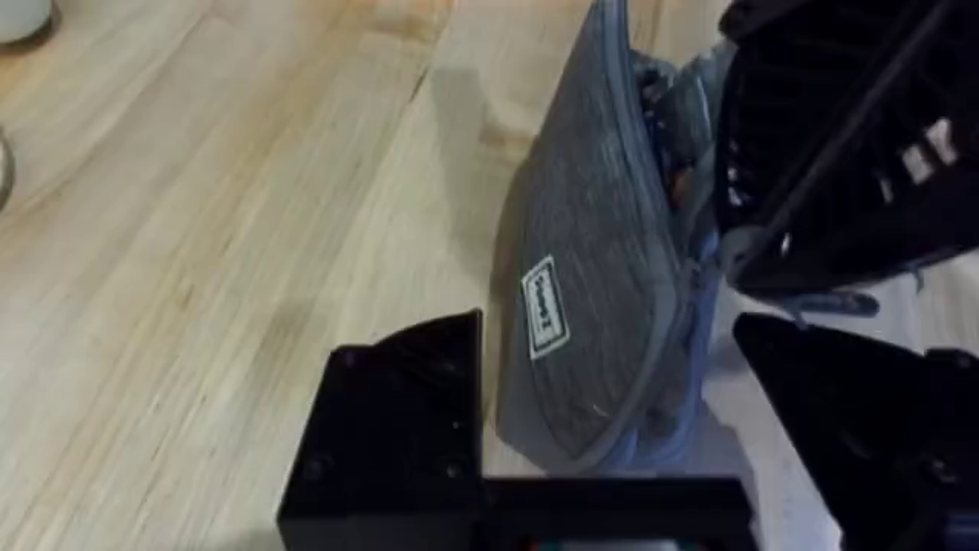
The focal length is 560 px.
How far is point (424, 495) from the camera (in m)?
0.114
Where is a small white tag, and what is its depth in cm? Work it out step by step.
Position in the image: (548, 334)
Edge pixels: (540, 261), (550, 351)
Size in the image = sqrt((550 - 540)^2 + (351 - 261)^2) = 91 px
True size ≈ 3.7 cm
Distance = focal length * true size / size in the image = 560 * 3.7 / 91 = 22.8 cm
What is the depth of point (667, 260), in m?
0.165
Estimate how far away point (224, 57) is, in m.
0.323
